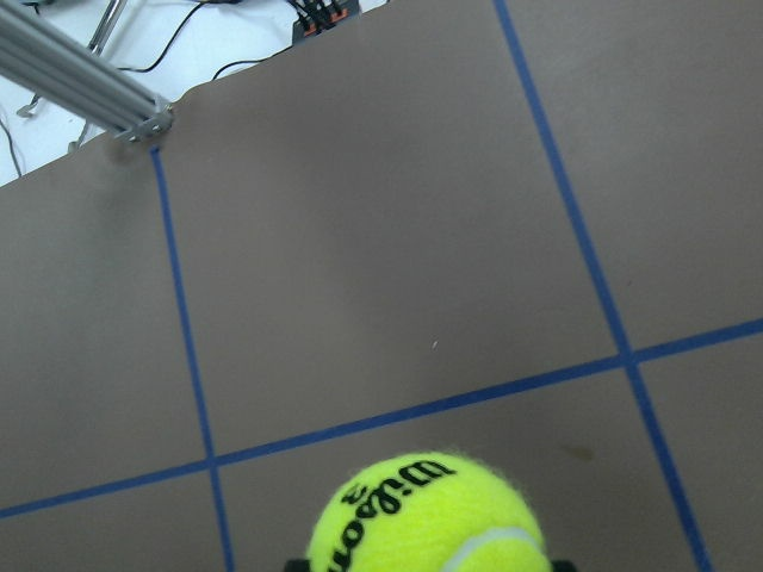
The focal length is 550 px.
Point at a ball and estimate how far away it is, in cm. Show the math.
Position in the image: (417, 511)
Endpoints: (323, 511), (531, 511)
Apparent size = 531 - 323 = 208 px
Physical size ≈ 5.5 cm
Depth = focal length · physical size / apparent size = 550 · 5.5 / 208 = 14.5 cm
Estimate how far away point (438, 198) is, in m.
0.503
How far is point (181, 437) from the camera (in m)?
0.555
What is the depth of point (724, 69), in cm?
43.9
